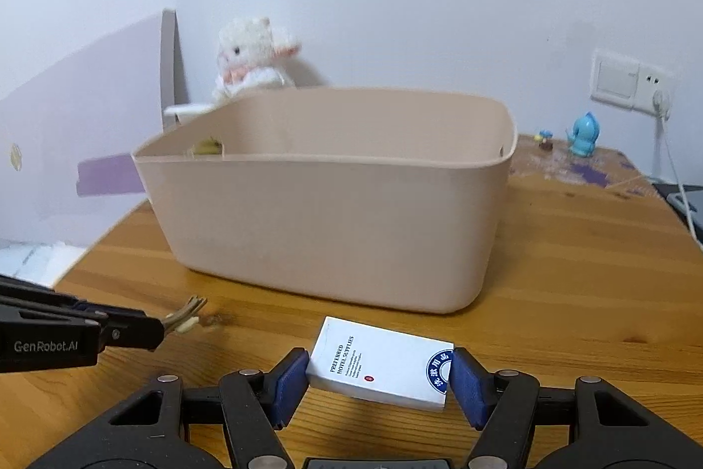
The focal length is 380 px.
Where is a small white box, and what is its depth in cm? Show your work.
Location: (356, 360)
Endpoints: (372, 400), (387, 330)
Size in pixels = √((387 − 372)² + (400 − 330)²) = 72 px
Physical size ≈ 2.9 cm
Distance = focal length × physical size / size in pixels = 380 × 2.9 / 72 = 15.3 cm
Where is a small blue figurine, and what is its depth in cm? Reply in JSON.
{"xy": [583, 134], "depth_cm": 50.8}
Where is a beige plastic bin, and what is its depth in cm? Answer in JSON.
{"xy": [358, 195], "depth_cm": 20.1}
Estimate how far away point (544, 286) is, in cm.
28.6
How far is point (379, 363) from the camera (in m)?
0.14
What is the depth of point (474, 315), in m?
0.27
